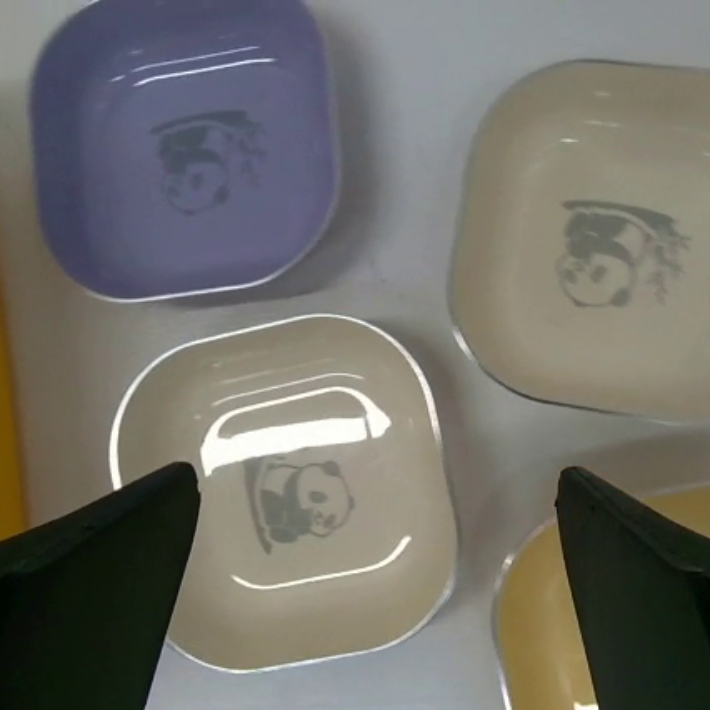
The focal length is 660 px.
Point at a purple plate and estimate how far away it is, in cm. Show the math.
Location: (182, 112)
Opposite edges: (35, 157), (334, 133)
Apparent span = √((334 - 35)² + (157 - 133)²) = 300 px
Real span ≈ 13.9 cm
Distance = focal length · real span / apparent span = 660 · 13.9 / 300 = 30.6 cm
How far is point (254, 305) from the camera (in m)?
0.316
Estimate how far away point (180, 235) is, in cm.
32.1
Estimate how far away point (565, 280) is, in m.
0.296
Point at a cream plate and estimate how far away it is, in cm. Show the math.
Location: (639, 265)
Opposite edges: (624, 412), (656, 66)
Apparent span = √((656 - 624)² + (412 - 66)²) = 347 px
Real span ≈ 14.5 cm
Distance = focal length · real span / apparent span = 660 · 14.5 / 347 = 27.6 cm
